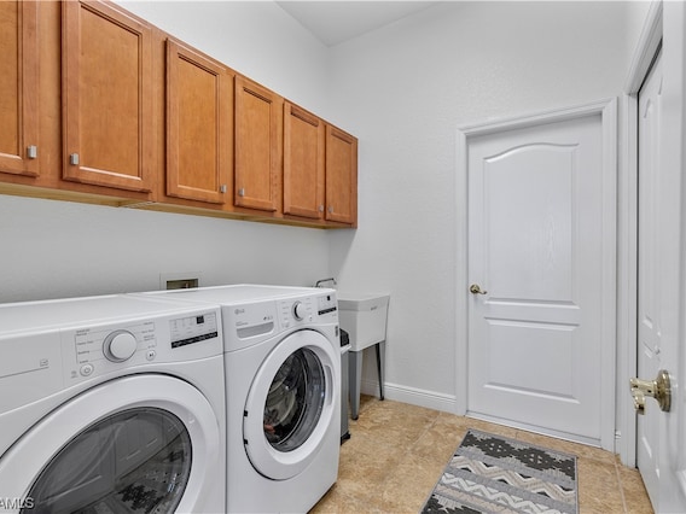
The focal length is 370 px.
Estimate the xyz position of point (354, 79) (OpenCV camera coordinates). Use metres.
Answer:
(0.09, -1.45, 3.01)

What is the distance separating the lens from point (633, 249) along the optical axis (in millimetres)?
1999

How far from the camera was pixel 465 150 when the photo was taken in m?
2.56

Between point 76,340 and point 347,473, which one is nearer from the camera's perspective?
point 76,340

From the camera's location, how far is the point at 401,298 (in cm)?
281

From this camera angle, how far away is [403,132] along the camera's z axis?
2.79 metres

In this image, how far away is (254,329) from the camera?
4.32 ft

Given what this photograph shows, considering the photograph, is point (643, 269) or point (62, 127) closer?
point (62, 127)

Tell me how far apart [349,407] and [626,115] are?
7.99ft

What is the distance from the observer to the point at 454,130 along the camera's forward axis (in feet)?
8.48

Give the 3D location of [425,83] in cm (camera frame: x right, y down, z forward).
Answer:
(60, -127, 270)

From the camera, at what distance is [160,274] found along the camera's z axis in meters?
1.90

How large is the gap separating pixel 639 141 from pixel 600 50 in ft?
1.98

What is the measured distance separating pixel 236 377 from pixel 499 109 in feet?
7.55

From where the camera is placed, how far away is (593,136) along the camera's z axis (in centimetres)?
220

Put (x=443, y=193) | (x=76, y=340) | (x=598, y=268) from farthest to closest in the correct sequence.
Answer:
(x=443, y=193) → (x=598, y=268) → (x=76, y=340)

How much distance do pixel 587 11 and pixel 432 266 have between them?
5.77ft

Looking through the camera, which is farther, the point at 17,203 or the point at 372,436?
the point at 372,436

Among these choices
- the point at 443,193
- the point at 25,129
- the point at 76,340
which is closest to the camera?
the point at 76,340

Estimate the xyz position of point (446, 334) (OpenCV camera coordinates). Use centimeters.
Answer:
(73, 55, 263)

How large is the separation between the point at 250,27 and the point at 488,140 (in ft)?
5.75

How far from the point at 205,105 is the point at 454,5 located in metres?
1.94

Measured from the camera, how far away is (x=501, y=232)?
97.8 inches
